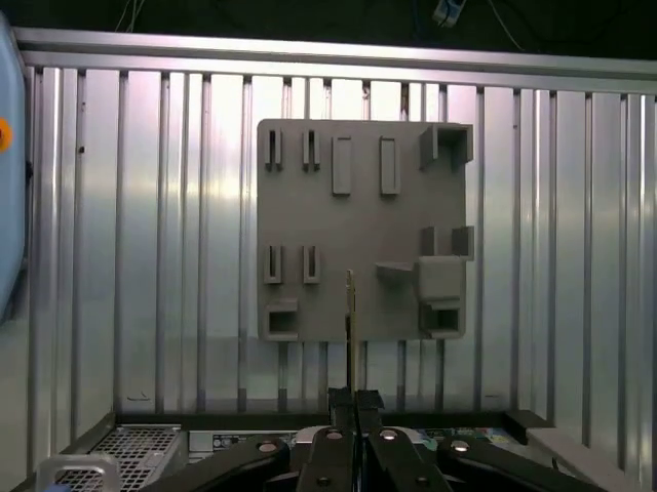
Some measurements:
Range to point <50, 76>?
15.3 in
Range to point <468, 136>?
14.6 in
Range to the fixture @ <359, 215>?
15.8 in
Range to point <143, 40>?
15.5 in
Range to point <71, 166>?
15.3 in
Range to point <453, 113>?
16.4 in
